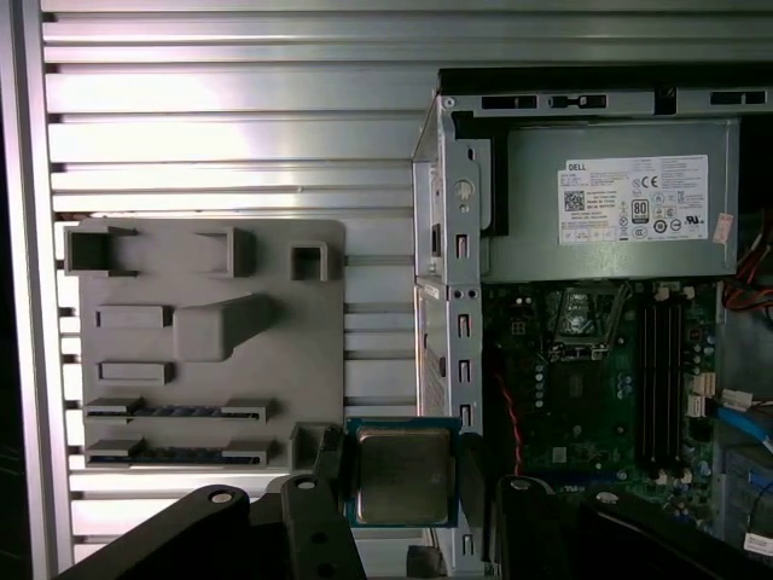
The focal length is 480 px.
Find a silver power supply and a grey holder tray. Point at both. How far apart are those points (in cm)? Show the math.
Silver power supply: at (611, 199), depth ≈ 24.1 cm
Grey holder tray: at (205, 337), depth ≈ 25.5 cm
Gap across the image ≈ 22.3 cm
Depth gap = 25.5 - 24.1 = 1.4 cm
Distance = √(gap across the image² + depth gap²) = √(22.3² + 1.4²) = 22.3 cm
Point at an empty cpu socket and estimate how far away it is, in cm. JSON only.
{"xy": [579, 315], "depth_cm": 38.4}
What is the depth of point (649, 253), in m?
0.244
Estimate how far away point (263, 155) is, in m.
0.392
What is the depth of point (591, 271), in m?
0.244
